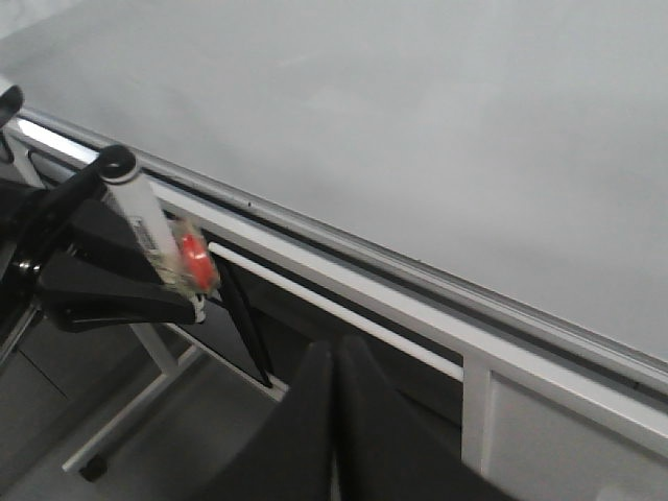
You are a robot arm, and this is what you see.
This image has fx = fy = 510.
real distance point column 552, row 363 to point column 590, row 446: 3 inches.
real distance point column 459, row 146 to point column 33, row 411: 49 inches.
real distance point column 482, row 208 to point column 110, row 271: 8 inches.
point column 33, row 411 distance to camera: 45 inches.
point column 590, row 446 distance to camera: 14 inches.
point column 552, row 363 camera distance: 13 inches.
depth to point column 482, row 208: 11 inches.
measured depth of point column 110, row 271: 11 inches.
